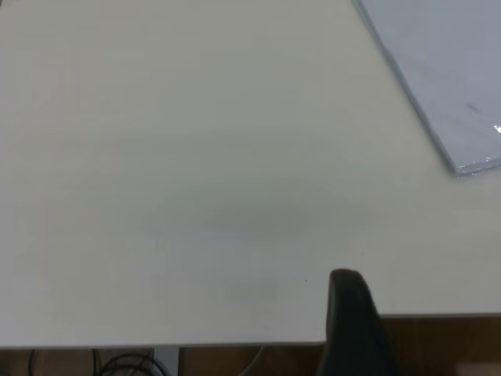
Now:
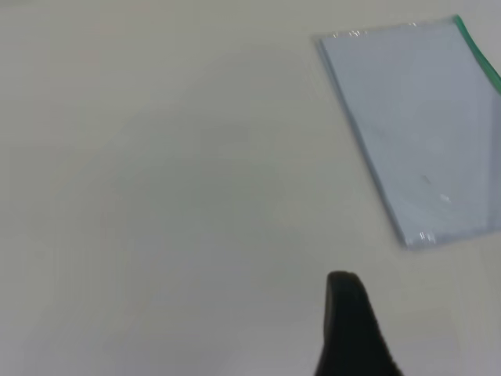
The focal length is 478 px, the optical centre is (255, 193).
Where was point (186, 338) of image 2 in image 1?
[241, 276]
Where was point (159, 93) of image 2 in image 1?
[193, 52]
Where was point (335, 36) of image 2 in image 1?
out of view
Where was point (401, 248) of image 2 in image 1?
[451, 175]
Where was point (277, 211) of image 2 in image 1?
[319, 151]
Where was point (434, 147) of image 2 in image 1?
[478, 74]
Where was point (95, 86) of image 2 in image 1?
[133, 52]
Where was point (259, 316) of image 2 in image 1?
[310, 251]
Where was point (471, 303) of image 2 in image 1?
out of view
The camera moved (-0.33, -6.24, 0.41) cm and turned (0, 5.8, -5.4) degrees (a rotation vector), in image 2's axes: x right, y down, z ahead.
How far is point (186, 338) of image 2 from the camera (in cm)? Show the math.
Match in image 1: (241, 276)
Lens distortion: small
Corrected for the turn = (241, 276) rotated by (0, -5.8, 5.4) degrees = (184, 273)
Disparity in y = 273 - 338 = -65 px
Pixels from centre = 273 - 193 = 80 px
Depth = (focal length * move down - pixels from centre * move ahead) / disparity = (478 * (-6.24) - 80 * 0.41) / (-65) = (-2982.72 - 32.8) / (-65) = -3015.52 / (-65) = 46.4 cm
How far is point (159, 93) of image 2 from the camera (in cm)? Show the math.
Match in image 1: (193, 52)
Lens distortion: small
Corrected for the turn = (193, 52) rotated by (0, -5.8, 5.4) degrees = (157, 42)
Disparity in y = 42 - 93 = -51 px
Pixels from centre = 42 - 193 = -151 px
Depth = (focal length * move down - pixels from centre * move ahead) / disparity = (478 * (-6.24) - (-151) * 0.41) / (-51) = (-2982.72 - (-61.91)) / (-51) = -2920.81 / (-51) = 57.3 cm
